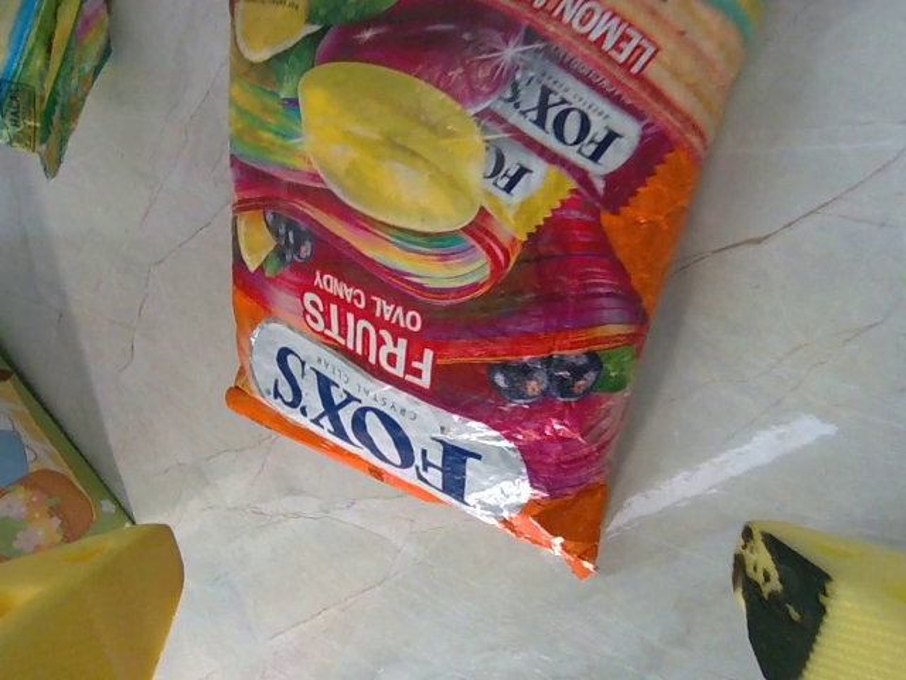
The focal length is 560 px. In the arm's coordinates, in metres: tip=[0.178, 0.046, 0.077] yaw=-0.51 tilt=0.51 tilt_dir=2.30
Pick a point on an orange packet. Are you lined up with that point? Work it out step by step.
Orange packet: at (453, 255)
Where the gripper would land: (537, 449)
Offset right in the image ≈ -0.017 m
Offset up in the image ≈ 0.043 m
Image right, in the arm's axes = (cos(yaw), sin(yaw)) = (cos(-0.51), sin(-0.51)) = (0.873, -0.488)
Image up, in the arm's axes = (-sin(yaw), cos(yaw)) = (0.488, 0.873)
Move = offset right × image right + offset up × image up = -0.017 × (0.873, -0.488) + 0.043 × (0.488, 0.873) = (0.006, 0.046) m
New position = tip + move = (0.178, 0.046) + (0.006, 0.046) = (0.184, 0.092) m
Distance to move = √(0.006² + 0.046²) = 0.046 m
Lined up (within 0.02 m)? 0.046 ≥ 0.02, so no
